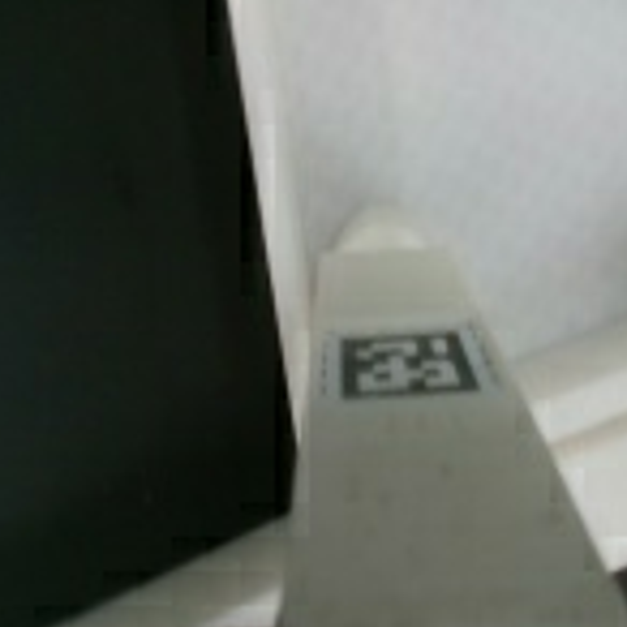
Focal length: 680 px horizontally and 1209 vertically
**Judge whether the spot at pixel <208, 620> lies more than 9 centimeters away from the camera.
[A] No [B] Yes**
[B]

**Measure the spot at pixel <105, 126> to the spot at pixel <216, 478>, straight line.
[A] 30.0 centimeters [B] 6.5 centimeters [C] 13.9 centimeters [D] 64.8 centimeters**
[B]

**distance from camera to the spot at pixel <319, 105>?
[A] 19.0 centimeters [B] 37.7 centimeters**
[A]

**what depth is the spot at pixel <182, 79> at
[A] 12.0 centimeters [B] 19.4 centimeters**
[B]

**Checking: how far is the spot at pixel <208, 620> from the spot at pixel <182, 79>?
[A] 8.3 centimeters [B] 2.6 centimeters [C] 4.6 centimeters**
[A]

